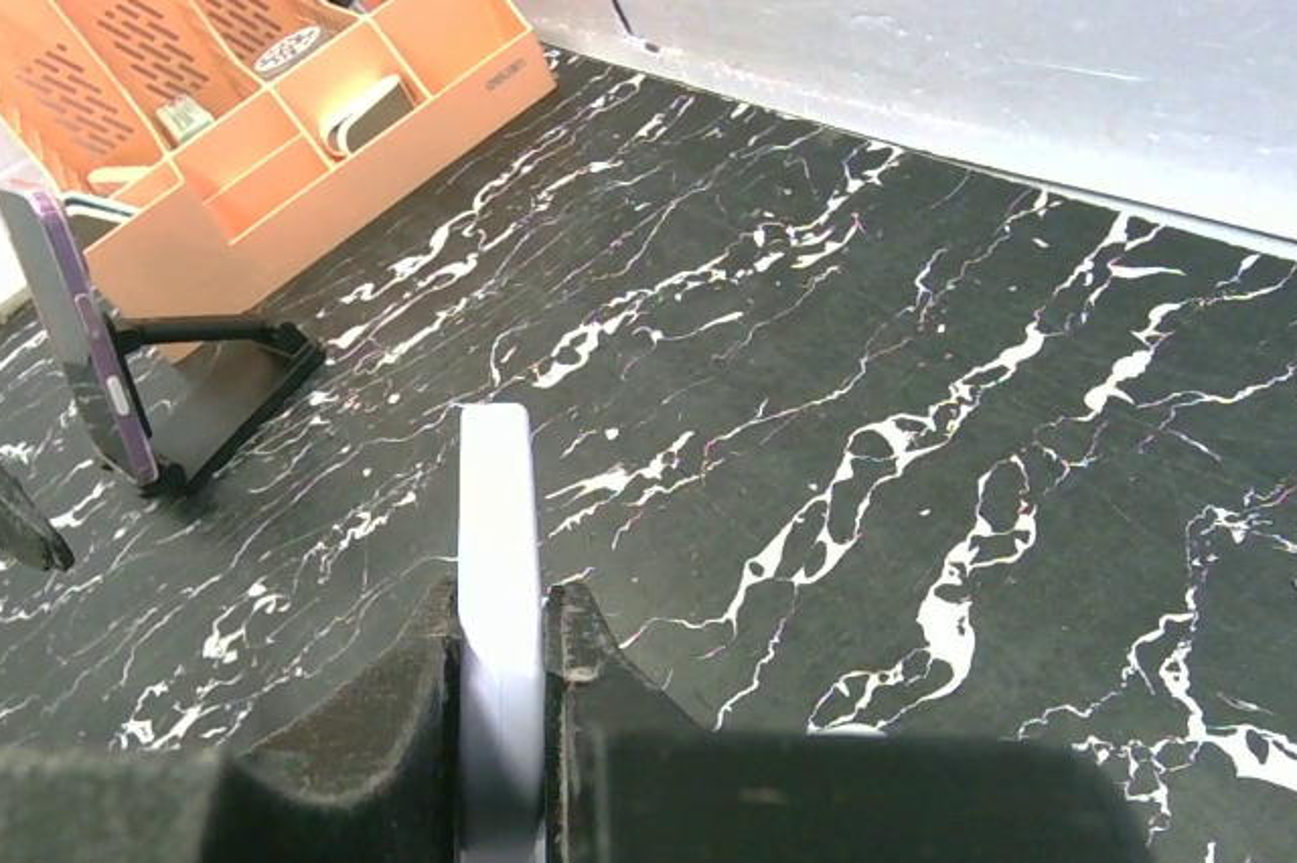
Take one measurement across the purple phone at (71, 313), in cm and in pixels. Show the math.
Physical span ≈ 15.0 cm
Opposite edges: (20, 185), (140, 484)
Span in the image = √((140 − 20)² + (484 − 185)²) = 322 px
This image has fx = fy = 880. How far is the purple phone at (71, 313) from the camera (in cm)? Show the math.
Depth = focal length × physical span ÷ span in the image = 880 × 15.0 ÷ 322 = 41.0 cm
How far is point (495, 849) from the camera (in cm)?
11.5
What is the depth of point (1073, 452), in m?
0.276
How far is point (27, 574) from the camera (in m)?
0.494
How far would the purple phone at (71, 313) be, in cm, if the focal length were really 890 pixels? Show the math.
Depth = focal length × physical span ÷ span in the image = 890 × 15.0 ÷ 322 = 41.5 cm
